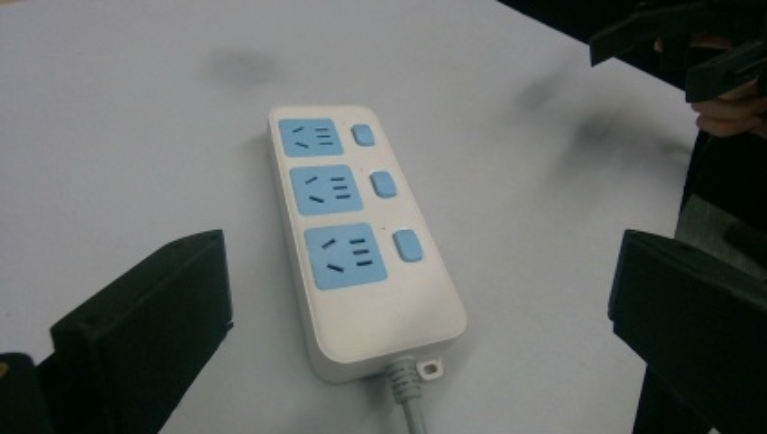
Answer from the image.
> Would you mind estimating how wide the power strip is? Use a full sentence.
A grasp on the power strip requires a jaw opening of about 72 mm.
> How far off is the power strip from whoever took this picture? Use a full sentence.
The photo places the power strip at a depth of 174 mm.
